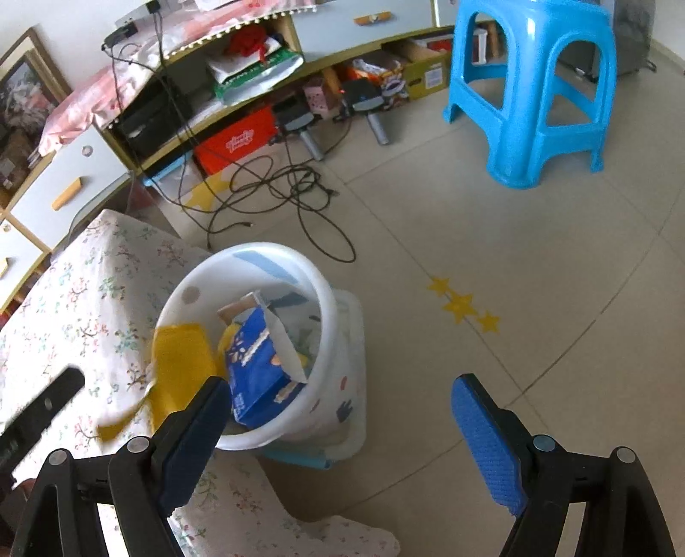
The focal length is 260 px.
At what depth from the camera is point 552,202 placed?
601mm

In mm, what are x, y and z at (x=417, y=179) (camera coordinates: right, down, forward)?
(194, -270, 695)

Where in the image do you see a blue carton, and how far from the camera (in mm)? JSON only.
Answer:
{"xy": [261, 368], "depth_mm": 213}

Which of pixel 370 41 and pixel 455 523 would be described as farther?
pixel 370 41

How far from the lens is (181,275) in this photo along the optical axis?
0.43m

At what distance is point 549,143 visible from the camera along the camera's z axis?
1.715 feet

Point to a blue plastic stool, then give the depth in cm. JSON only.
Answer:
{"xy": [535, 85], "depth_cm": 39.9}

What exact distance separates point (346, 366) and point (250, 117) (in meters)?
0.81

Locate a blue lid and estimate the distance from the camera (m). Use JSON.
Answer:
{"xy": [303, 458], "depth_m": 0.330}

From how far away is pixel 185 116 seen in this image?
2.167 ft

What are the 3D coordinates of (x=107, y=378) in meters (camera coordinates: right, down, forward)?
(-0.256, 0.100, 0.245)

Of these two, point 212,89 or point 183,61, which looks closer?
point 183,61

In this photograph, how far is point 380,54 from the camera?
0.79m

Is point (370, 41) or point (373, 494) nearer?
point (373, 494)

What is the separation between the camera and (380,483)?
41.2 cm

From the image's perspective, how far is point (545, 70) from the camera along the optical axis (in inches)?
14.29

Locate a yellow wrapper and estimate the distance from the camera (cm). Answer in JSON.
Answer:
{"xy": [180, 360], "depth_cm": 24.3}

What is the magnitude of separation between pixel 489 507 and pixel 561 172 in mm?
851

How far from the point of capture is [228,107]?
662 millimetres

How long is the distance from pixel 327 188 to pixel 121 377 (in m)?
0.63

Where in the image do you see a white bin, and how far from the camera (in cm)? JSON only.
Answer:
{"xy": [329, 300], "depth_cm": 24.1}

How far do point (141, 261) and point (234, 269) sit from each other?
176 millimetres
